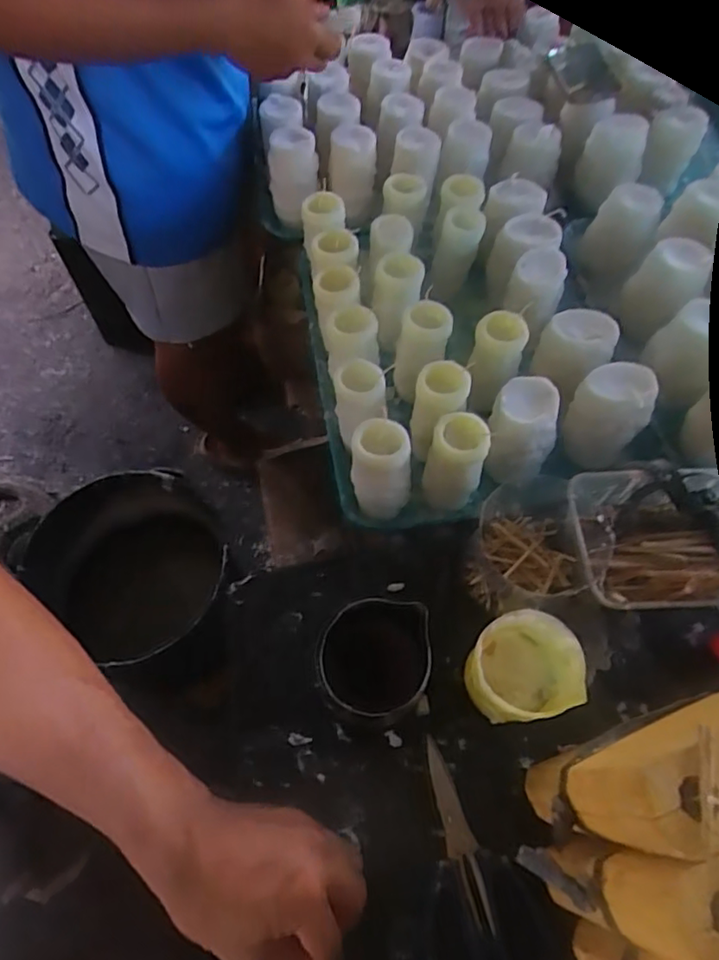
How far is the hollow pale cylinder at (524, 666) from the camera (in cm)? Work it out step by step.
Edge pixels: (464, 667), (586, 667)
True size ≈ 9.6 cm
Size in the image = 586 - 464 = 122 px
Focal length ≈ 590 px
Distance from the camera = focal length * true size / size in the image = 590 * 9.6 / 122 = 46.4 cm
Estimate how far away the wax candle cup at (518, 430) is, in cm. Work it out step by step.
Edge pixels: (527, 376), (517, 482)
True size ≈ 11.0 cm
Size in the image = sqrt((527 - 517)^2 + (482 - 376)^2) = 106 px
Distance from the camera = focal length * true size / size in the image = 590 * 11.0 / 106 = 61.2 cm
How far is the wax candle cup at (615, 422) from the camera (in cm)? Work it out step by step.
Edge pixels: (647, 367), (567, 456)
True size ≈ 12.2 cm
Size in the image = sqrt((647 - 567)^2 + (456 - 367)^2) = 120 px
Distance from the camera = focal length * true size / size in the image = 590 * 12.2 / 120 = 60.0 cm
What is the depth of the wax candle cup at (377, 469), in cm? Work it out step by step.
Edge pixels: (382, 418), (382, 520)
True size ≈ 10.0 cm
Size in the image = 520 - 418 = 102 px
Distance from the camera = focal length * true size / size in the image = 590 * 10.0 / 102 = 57.8 cm
